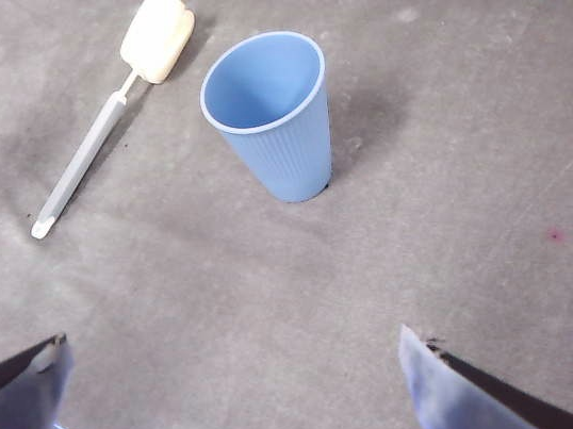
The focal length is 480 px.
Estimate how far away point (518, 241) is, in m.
0.32
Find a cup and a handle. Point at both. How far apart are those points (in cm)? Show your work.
Cup: pixel (264, 93), depth ≈ 36.3 cm
Handle: pixel (110, 114), depth ≈ 49.2 cm
Offset in the image plane ≈ 15.3 cm
Depth offset = 49.2 - 36.3 = 12.9 cm
Straight-line distance = sqrt(offset in the image plane^2 + depth offset^2) = sqrt(15.3^2 + 12.9^2) = 20.0 cm
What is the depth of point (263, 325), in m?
0.36
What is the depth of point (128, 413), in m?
0.36
